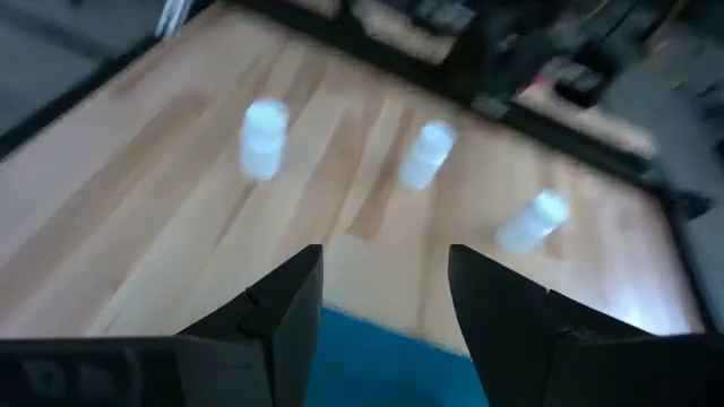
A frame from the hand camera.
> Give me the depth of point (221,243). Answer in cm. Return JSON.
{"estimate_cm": 31.5}
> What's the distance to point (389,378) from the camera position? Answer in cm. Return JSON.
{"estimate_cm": 28.7}
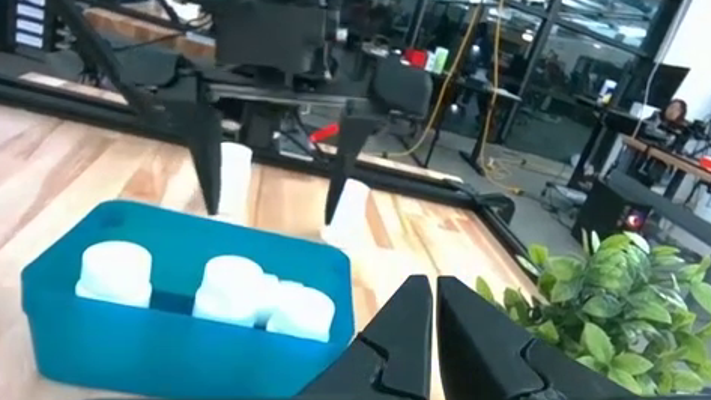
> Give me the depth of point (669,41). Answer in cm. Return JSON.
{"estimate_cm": 443.7}
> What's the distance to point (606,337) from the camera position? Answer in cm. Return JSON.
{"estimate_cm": 28.7}
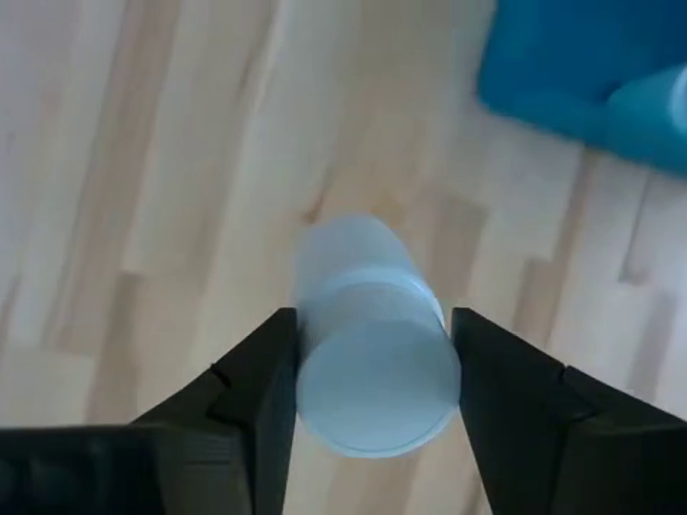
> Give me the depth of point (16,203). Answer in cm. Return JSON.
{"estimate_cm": 22.4}
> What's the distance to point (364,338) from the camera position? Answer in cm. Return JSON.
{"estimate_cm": 9.2}
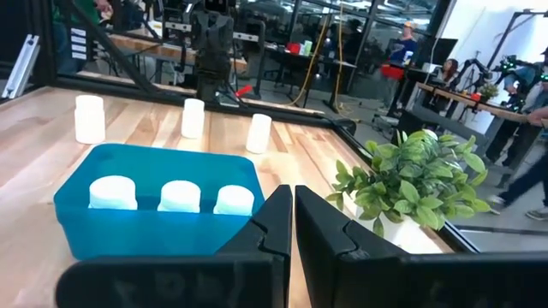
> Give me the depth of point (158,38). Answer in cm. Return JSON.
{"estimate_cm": 167.2}
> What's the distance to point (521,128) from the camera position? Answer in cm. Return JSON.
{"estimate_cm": 286.1}
